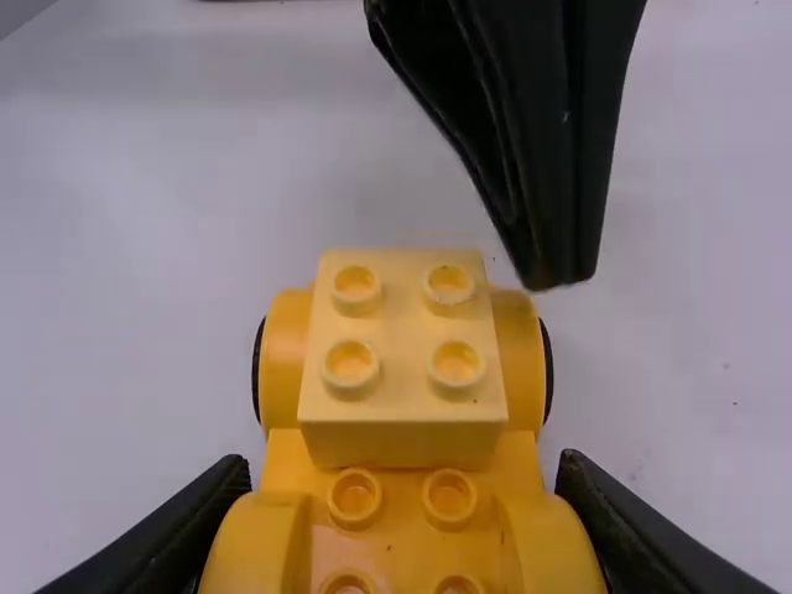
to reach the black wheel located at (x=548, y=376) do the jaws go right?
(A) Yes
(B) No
A
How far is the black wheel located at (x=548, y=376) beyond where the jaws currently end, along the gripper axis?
0.014 m
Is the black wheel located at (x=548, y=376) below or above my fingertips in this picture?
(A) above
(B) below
A
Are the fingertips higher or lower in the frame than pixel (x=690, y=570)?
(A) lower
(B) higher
B
